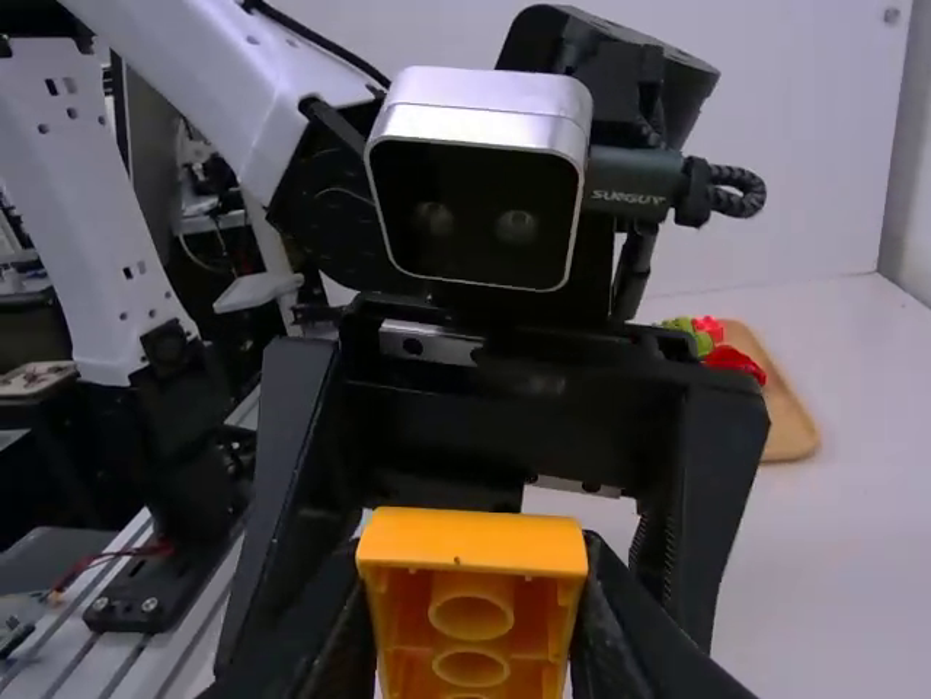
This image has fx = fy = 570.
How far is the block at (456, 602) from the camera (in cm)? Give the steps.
Actual size: about 3.0 cm
Opposite edges: (368, 602), (579, 602)
Size in the image = 579 - 368 = 211 px
Depth = focal length * actual size / size in the image = 570 * 3.0 / 211 = 8.1 cm
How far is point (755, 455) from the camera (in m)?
0.128
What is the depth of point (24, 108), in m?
0.298
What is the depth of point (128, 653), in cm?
39.6
